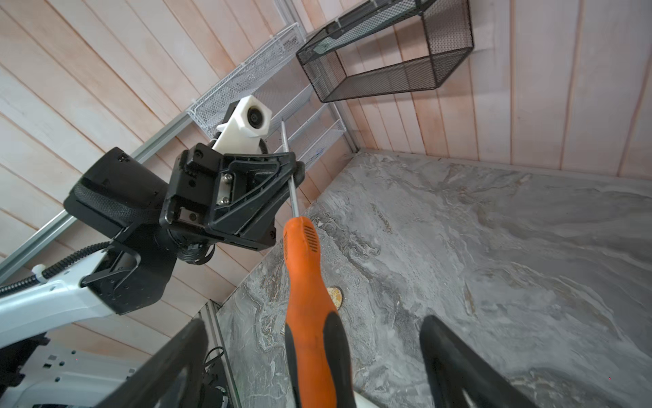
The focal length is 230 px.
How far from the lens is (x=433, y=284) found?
414mm

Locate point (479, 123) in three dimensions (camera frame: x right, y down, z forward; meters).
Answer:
(0.375, -0.161, 0.505)

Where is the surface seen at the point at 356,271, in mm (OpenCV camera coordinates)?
(103, 152, 522)

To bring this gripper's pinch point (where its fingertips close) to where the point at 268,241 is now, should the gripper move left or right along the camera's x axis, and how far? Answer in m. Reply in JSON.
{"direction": "left", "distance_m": 0.039}

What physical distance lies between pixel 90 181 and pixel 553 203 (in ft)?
2.112

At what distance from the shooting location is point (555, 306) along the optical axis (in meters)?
0.314

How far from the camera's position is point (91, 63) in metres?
0.492

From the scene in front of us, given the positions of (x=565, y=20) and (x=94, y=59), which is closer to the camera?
(x=565, y=20)

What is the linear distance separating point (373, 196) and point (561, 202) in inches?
14.43

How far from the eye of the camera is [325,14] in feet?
1.991

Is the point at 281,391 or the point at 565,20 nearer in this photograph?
the point at 565,20

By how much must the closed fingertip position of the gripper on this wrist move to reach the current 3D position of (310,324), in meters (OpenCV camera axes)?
(0.001, 0.003, 0.011)

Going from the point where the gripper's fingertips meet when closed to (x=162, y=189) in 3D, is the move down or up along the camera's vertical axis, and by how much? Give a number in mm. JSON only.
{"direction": "up", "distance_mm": 61}

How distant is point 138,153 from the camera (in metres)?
0.541

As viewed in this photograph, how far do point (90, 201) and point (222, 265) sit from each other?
595mm

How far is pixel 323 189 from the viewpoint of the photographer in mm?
894

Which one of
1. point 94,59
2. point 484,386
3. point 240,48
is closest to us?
point 484,386

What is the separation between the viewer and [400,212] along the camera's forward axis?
1.845ft

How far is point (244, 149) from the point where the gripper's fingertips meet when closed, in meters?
0.192

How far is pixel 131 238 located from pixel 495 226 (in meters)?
0.554

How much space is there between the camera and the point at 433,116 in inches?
22.75

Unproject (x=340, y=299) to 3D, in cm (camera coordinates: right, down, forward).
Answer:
(6.4, 19.9, 49.0)

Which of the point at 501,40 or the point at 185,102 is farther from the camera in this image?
the point at 185,102

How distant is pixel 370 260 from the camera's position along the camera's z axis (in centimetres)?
52.0

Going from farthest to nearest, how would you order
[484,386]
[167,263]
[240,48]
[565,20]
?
[240,48], [565,20], [167,263], [484,386]

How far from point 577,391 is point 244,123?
466 millimetres

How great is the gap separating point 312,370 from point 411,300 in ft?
1.266
